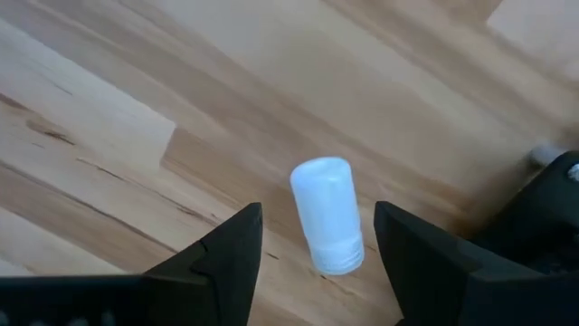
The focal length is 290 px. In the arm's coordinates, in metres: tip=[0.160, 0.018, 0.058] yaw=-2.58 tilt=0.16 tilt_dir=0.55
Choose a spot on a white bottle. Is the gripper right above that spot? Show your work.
White bottle: at (322, 182)
Where the gripper would land: (330, 162)
Gap right in the picture ~ -0.004 m
Gap up in the picture ~ -0.008 m
Picture right, in the arm's axes = (cos(yaw), sin(yaw)) = (cos(-2.58), sin(-2.58)) = (-0.846, -0.533)
Picture up, in the arm's axes = (-sin(yaw), cos(yaw)) = (0.533, -0.846)
Move = gap right * picture right + gap up * picture up = -0.004 * (-0.846, -0.533) + (-0.008) * (0.533, -0.846) = (-0.001, 0.009) m
Target = tip + move = (0.160, 0.018) + (-0.001, 0.009) = (0.159, 0.027) m
Distance to move = sqrt((-0.001)**2 + 0.009**2) = 0.009 m
Lined up (within 0.02 m)? 0.009 < 0.02, so yes
